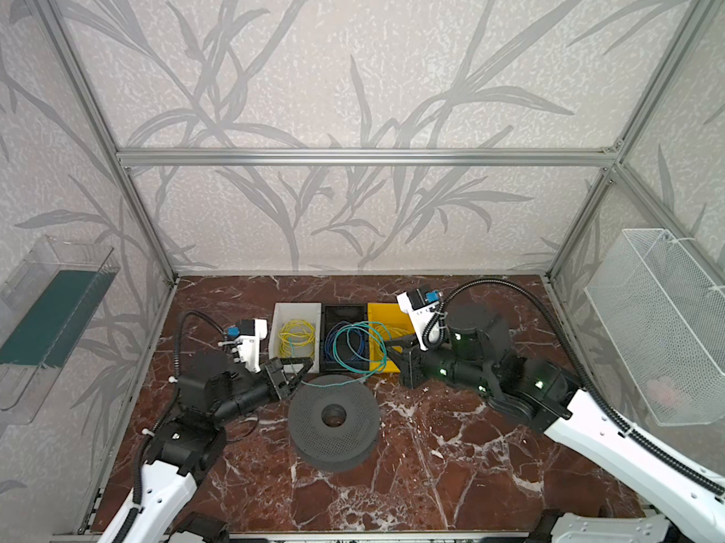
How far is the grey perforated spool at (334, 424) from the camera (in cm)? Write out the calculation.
True span ≈ 19.5 cm
Endpoints: (288, 424), (379, 424)
Apparent span = 379 - 288 = 91 px
Focal length ≈ 400 px
Depth = focal length × true span / apparent span = 400 × 19.5 / 91 = 85.7 cm
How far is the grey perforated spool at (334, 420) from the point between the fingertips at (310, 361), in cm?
27.1
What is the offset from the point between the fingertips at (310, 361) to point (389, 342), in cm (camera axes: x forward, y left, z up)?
-5.2, -13.5, 3.7
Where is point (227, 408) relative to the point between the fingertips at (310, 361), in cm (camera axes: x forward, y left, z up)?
-11.7, 11.4, -5.6
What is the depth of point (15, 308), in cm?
69.4
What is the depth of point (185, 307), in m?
1.157
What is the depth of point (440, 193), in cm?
107.7
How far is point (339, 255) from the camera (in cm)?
123.6
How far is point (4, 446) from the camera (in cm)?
68.1
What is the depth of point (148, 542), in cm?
46.6
